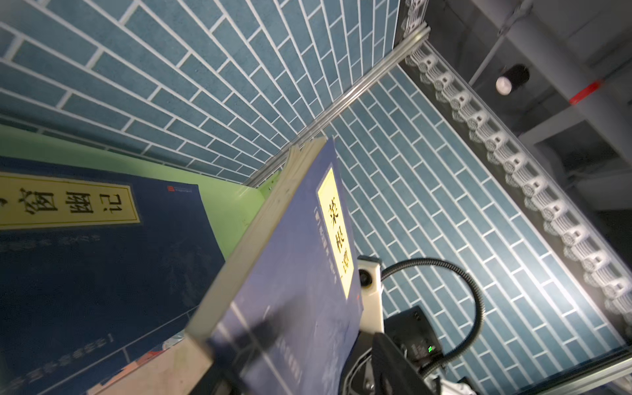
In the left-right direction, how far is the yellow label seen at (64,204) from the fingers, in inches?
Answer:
6.0 in left
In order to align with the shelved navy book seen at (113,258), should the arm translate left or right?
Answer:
Left
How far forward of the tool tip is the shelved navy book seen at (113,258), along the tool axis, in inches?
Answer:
2.6 in
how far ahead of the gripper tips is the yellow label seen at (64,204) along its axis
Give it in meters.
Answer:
0.070 m
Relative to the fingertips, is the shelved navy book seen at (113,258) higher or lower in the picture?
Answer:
Higher
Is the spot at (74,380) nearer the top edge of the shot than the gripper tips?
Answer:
No
